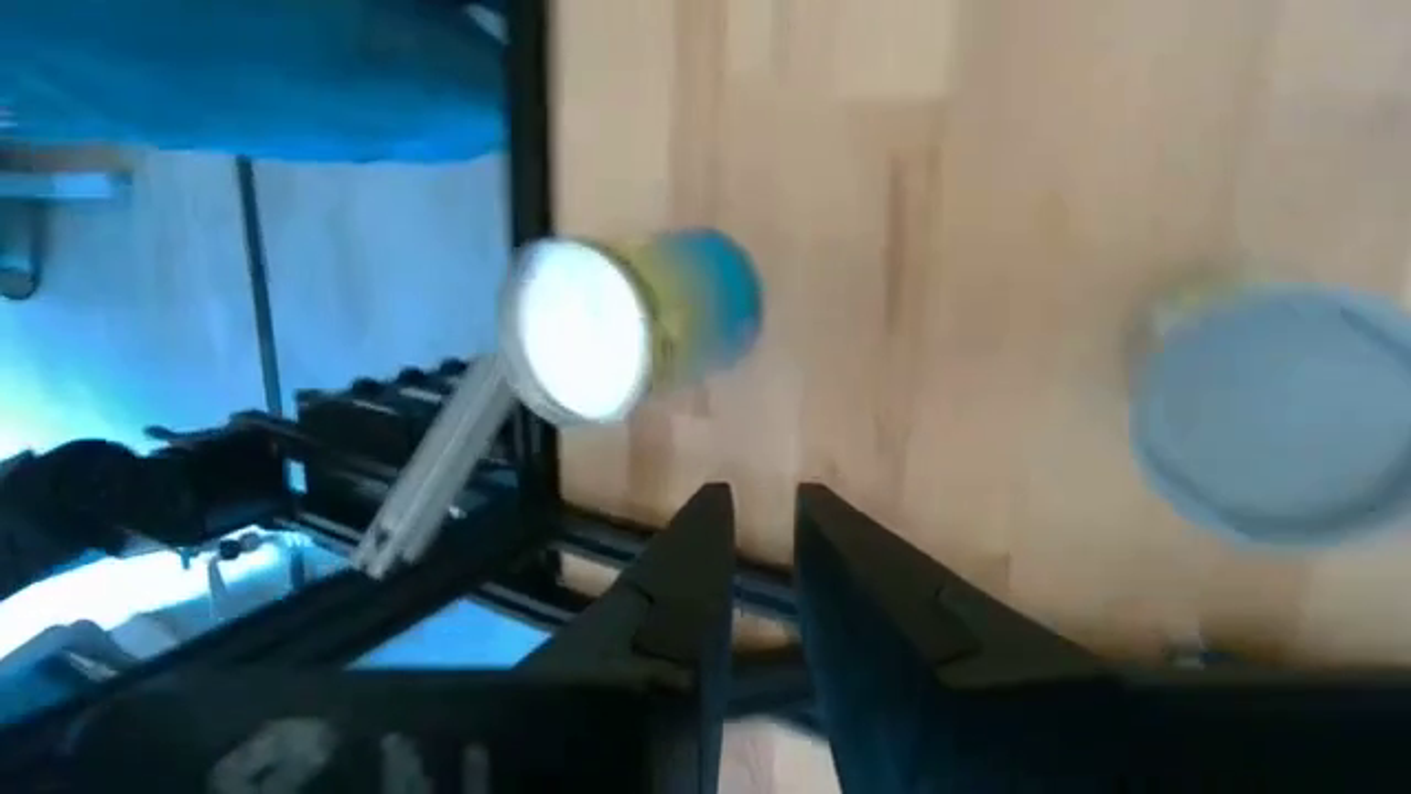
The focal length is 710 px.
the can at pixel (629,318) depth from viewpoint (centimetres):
23.6
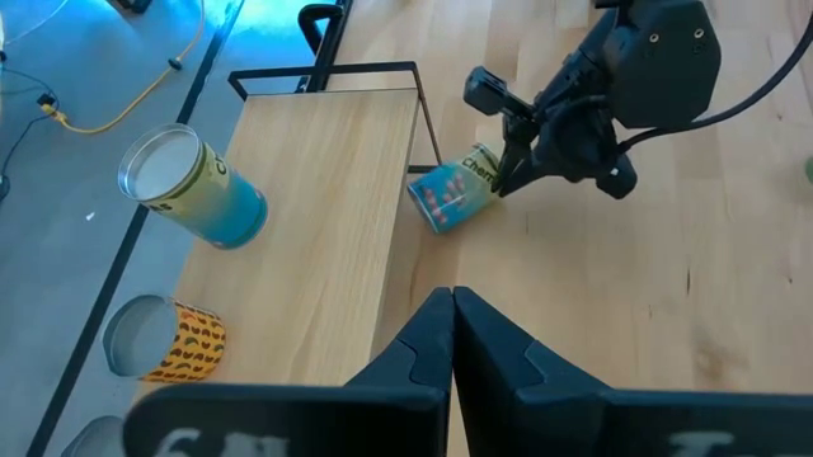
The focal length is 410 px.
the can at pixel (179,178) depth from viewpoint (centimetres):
29.7
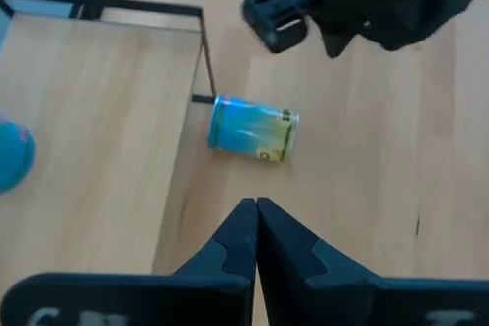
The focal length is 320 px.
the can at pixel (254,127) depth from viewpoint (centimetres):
36.7
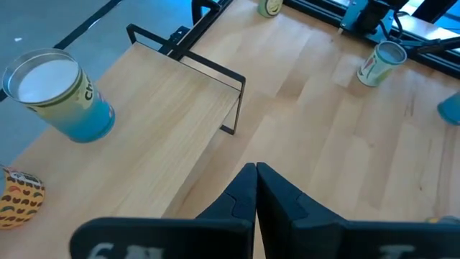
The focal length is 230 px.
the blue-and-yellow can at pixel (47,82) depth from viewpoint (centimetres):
22.9
